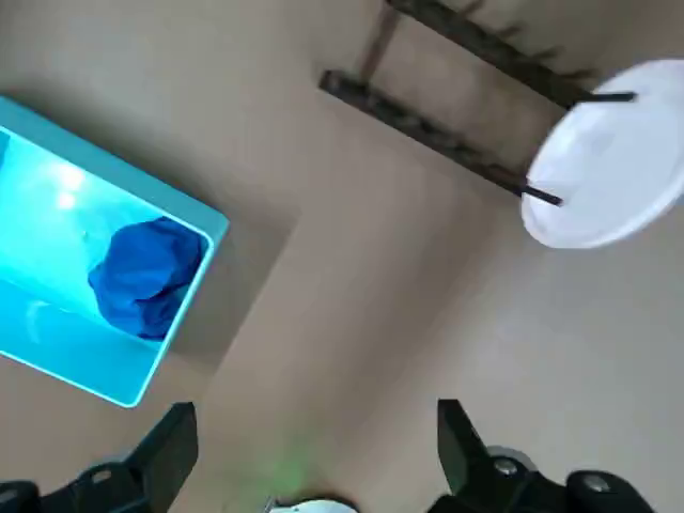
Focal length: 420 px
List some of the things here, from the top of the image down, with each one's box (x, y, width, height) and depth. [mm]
black dish rack: [320, 0, 316, 206], 437 mm
white plate: [522, 60, 162, 188], 377 mm
blue plastic bin: [0, 97, 229, 310], 498 mm
blue cloth: [89, 218, 113, 122], 456 mm

